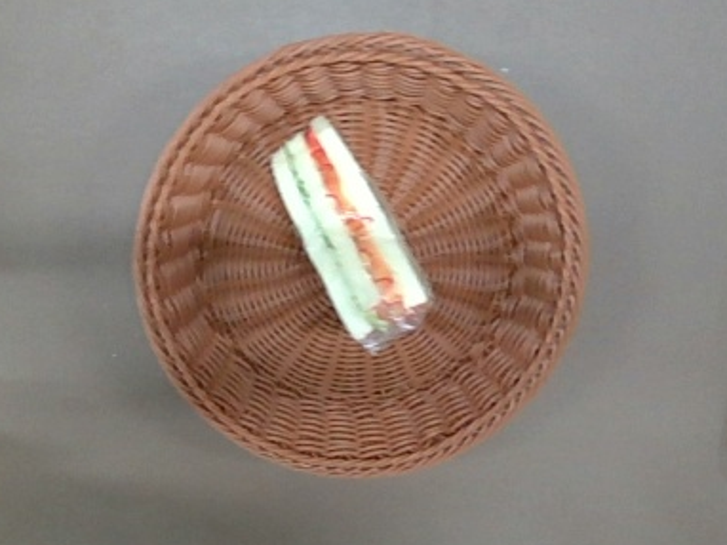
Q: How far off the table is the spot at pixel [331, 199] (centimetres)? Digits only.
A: 7.6
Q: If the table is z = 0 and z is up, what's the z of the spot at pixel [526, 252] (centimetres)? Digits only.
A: 2.7
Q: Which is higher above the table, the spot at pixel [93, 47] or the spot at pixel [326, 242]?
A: spot at pixel [326, 242]
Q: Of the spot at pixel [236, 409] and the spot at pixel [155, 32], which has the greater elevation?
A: spot at pixel [236, 409]
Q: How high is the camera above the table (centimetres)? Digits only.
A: 52.5
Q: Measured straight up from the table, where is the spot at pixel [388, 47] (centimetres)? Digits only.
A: 5.9
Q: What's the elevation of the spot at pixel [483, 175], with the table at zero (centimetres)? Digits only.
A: 1.6
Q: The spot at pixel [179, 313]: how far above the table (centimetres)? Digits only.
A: 3.8
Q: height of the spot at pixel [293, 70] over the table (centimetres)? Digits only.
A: 5.7
